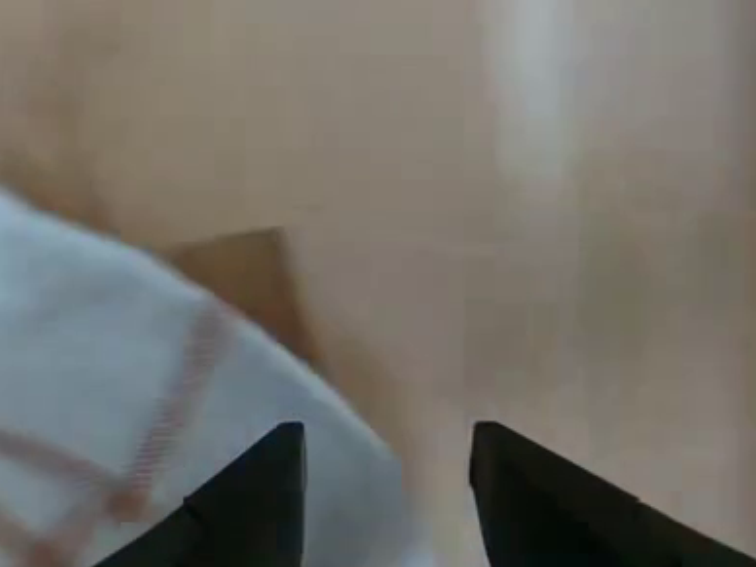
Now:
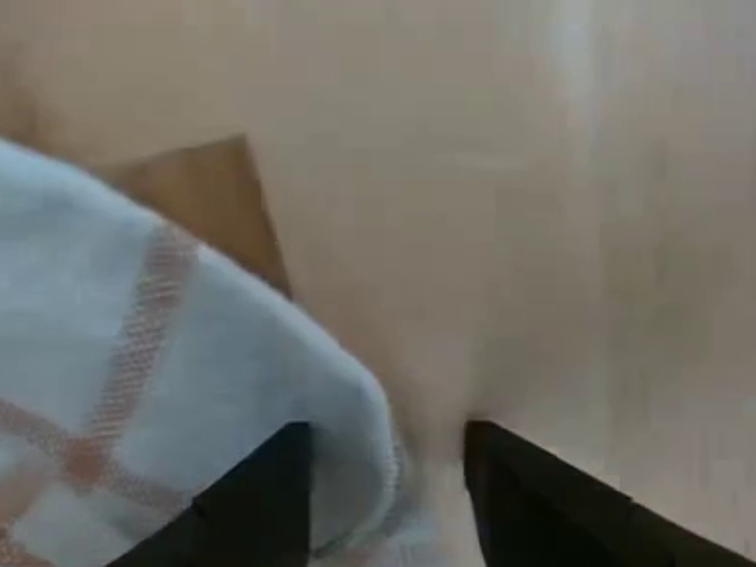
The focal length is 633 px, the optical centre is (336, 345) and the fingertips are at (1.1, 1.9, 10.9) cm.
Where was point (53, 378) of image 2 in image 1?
[101, 427]
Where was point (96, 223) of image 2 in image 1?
[146, 295]
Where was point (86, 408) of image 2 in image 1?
[128, 452]
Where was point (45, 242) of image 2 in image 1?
[102, 311]
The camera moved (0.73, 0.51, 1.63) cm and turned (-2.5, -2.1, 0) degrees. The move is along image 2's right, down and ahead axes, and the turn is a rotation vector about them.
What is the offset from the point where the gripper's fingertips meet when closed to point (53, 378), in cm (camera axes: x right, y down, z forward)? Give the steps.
In image 1: (101, 427)
Lens distortion: small
Without the rotation = (101, 427) rotated by (2.5, 2.1, 0) degrees = (128, 398)
Parallax in x = 128 - 53 = 75 px
Pixels from centre = 128 - 336 = -208 px
Depth = (focal length × move right - pixels from centre × move ahead) / parallax = (633 × 0.73 - (-208) × 1.63) / 75 = (462.09 - (-339.04)) / 75 = 801.13 / 75 = 10.7 cm
Right of the camera = (x - centre x) × depth / focal length = (53 - 336) × 10.7 / 633 = -4.8 cm
Down from the camera = (y - centre y) × depth / focal length = (378 - 345) × 10.7 / 633 = 0.6 cm
From the fingertips = (right, down, depth) - fingertips = (-4.8, 0.6, 10.7) - (1.1, 1.9, 10.9) = (-5.9, -1.3, -0.2) cm
Between the fingers? no
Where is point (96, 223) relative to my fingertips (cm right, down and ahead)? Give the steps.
In image 1: (146, 295)
Lens distortion: small
Without the rotation = (146, 295) rotated by (2.5, 2.1, 0) degrees = (170, 268)
Parallax in x = 170 - 96 = 74 px
Pixels from centre = 170 - 336 = -166 px
Depth = (focal length × move right - pixels from centre × move ahead) / parallax = (633 × 0.73 - (-166) × 1.63) / 74 = (462.09 - (-270.58)) / 74 = 732.67 / 74 = 9.9 cm
Right of the camera = (x - centre x) × depth / focal length = (96 - 336) × 9.9 / 633 = -3.8 cm
Down from the camera = (y - centre y) × depth / focal length = (223 - 345) × 9.9 / 633 = -1.9 cm
From the fingertips = (right, down, depth) - fingertips = (-3.8, -1.9, 9.9) - (1.1, 1.9, 10.9) = (-4.9, -3.8, -1.0) cm
Between the fingers? no
